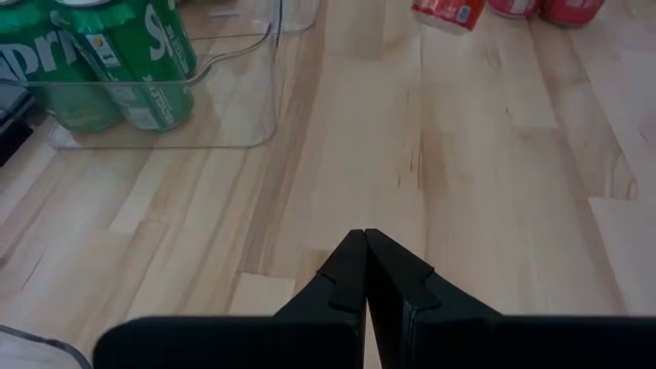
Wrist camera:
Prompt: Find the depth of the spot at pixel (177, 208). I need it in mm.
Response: It's roughly 280 millimetres from the lens.

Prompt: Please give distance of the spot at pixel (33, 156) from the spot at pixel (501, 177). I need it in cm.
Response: It comes to 43.9 centimetres.

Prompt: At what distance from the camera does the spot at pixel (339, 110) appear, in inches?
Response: The depth is 13.5 inches.

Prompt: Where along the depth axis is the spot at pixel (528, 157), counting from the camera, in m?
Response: About 0.306 metres from the camera.

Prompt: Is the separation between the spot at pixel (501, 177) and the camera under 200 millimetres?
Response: No.

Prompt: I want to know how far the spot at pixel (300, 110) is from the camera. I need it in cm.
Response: It's 34.4 centimetres away.

